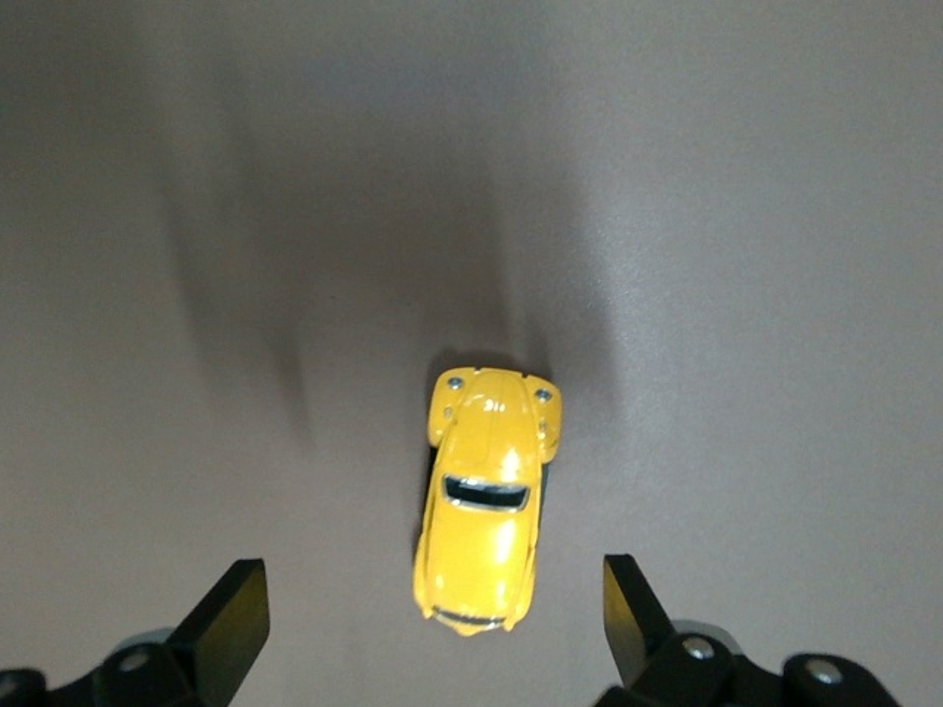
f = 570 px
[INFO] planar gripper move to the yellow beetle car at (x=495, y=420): Right 0.7 inches, then up 1.4 inches
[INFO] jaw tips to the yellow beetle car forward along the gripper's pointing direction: 1.0 inches
